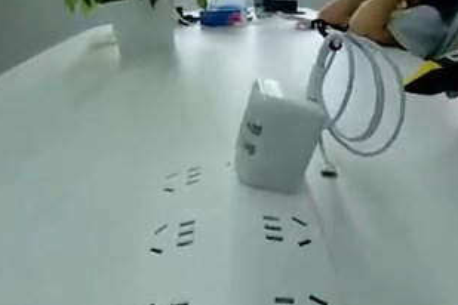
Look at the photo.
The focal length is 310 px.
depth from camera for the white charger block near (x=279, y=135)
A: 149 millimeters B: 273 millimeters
A
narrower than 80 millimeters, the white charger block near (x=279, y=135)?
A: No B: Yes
B
